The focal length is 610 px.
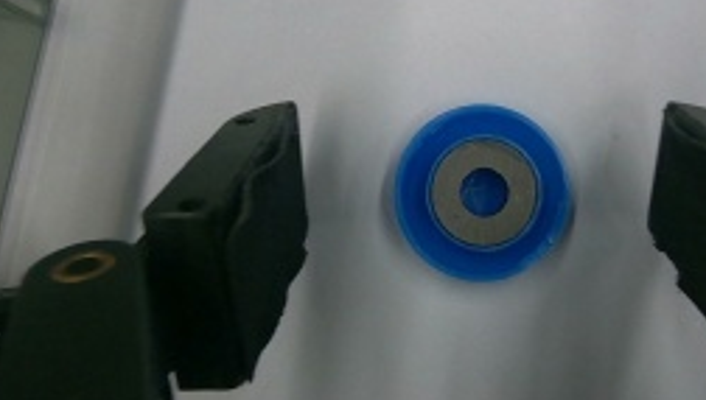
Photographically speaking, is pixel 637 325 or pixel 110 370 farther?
pixel 637 325

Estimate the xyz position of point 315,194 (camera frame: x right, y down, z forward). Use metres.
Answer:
(-0.006, -0.001, 0.109)

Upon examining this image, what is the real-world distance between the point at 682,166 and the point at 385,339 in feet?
0.19

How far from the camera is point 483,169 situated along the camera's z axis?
0.331 ft

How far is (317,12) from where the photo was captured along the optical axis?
11.0 centimetres

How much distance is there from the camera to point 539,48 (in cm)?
10.6

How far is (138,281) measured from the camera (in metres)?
0.07

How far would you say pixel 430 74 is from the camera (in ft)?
0.35

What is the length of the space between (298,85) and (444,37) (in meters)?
0.03

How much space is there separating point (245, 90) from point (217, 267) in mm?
50

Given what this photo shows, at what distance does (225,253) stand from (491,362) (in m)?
0.06

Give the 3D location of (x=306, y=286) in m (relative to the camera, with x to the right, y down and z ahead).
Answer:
(-0.008, 0.015, 0.109)

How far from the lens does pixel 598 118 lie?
0.10 meters

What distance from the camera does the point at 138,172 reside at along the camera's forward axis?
0.369ft

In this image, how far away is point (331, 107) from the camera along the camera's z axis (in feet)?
0.36

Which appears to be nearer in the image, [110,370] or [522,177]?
[110,370]

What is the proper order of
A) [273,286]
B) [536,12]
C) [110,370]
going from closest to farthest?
[110,370] → [273,286] → [536,12]

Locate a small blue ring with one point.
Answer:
(483, 194)
